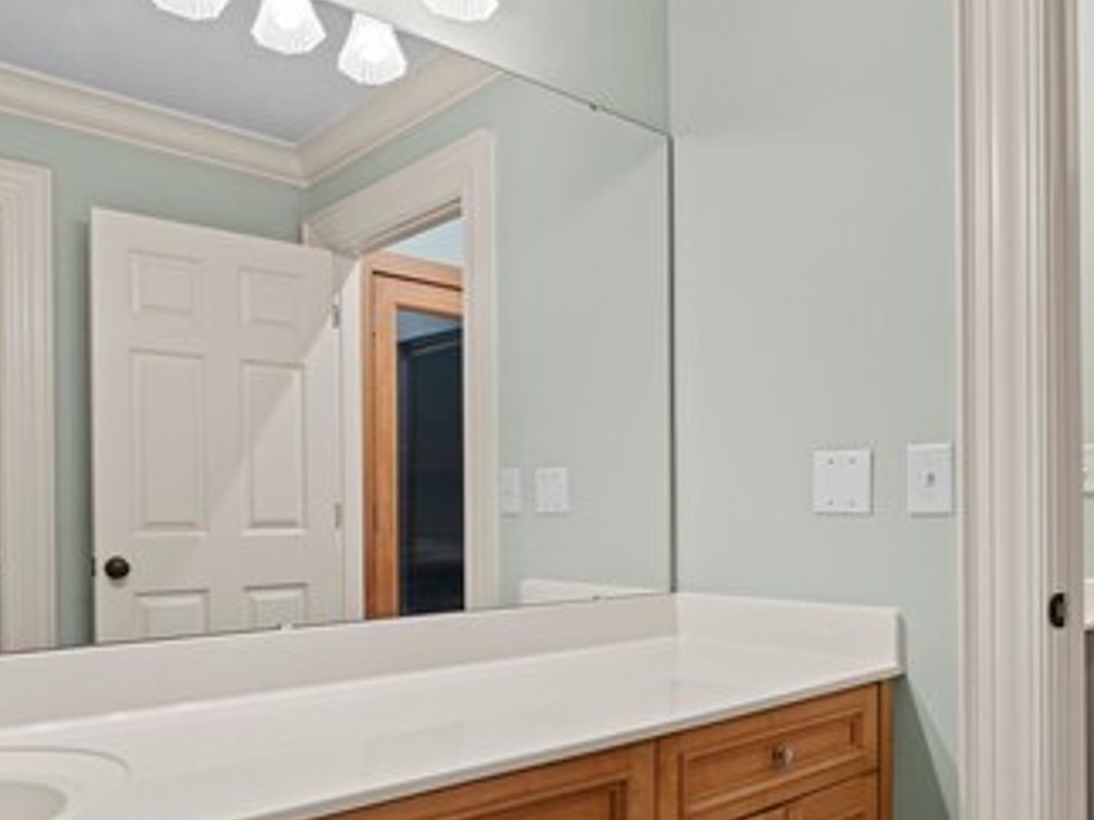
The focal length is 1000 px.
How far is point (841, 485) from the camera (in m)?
1.896
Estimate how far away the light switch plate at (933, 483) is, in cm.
176.2
